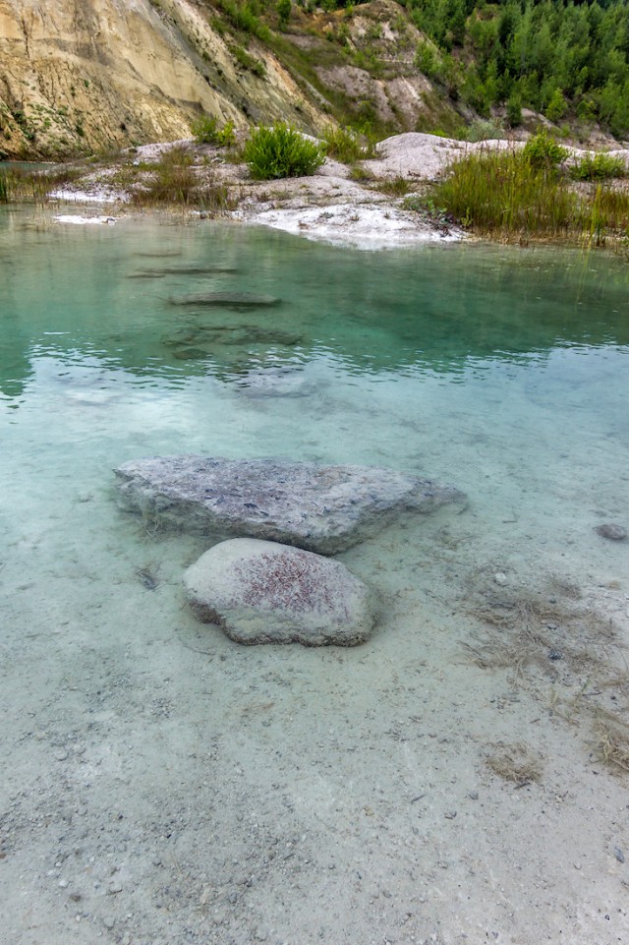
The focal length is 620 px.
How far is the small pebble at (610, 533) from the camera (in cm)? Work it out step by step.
Opposite edges: (595, 529), (628, 536)
Actual size ≈ 12.6 cm
Size in pixels = √((628 − 595)² + (536 − 529)²) = 34 px
Depth = focal length × actual size / size in pixels = 620 × 12.6 / 34 = 229.8 cm
